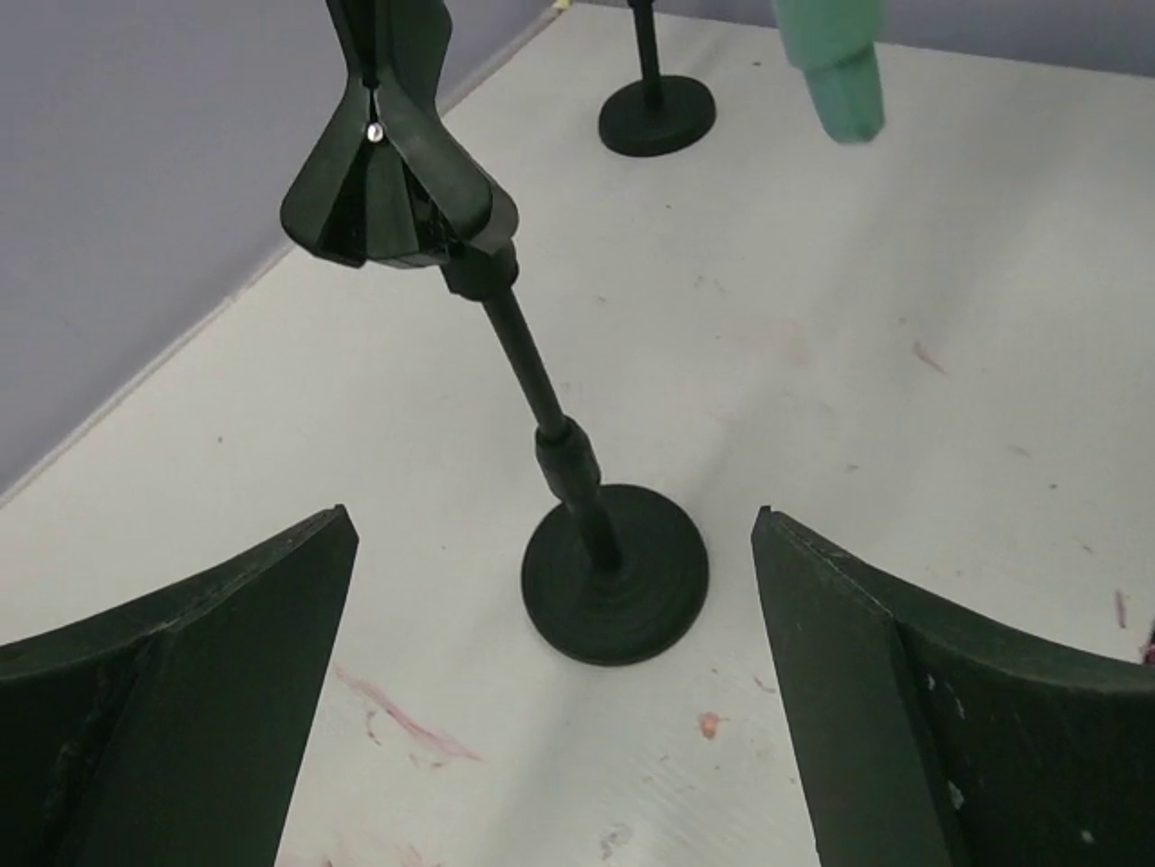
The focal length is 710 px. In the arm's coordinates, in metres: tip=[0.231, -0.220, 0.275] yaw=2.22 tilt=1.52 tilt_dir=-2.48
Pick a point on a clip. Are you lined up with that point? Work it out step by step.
Clip: at (388, 190)
Going straight down, the gripper lands at: (676, 783)
Error right in the image ≈ -0.029 m
Error up in the image ≈ 0.066 m
Image right, in the arm's axes = (cos(yaw), sin(yaw)) = (cos(2.22), sin(2.22)) = (-0.605, 0.797)
Image up, in the arm's axes = (-sin(yaw), cos(yaw)) = (-0.797, -0.605)
Move = error right × image right + error up × image up = -0.029 × (-0.605, 0.797) + 0.066 × (-0.797, -0.605) = (-0.035, -0.063) m
New position = tip + move = (0.231, -0.220) + (-0.035, -0.063) = (0.196, -0.283) m
Distance to move = √((-0.035)² + (-0.063)²) = 0.072 m
Lined up (within 0.02 m)? 0.072 ≥ 0.02, so no
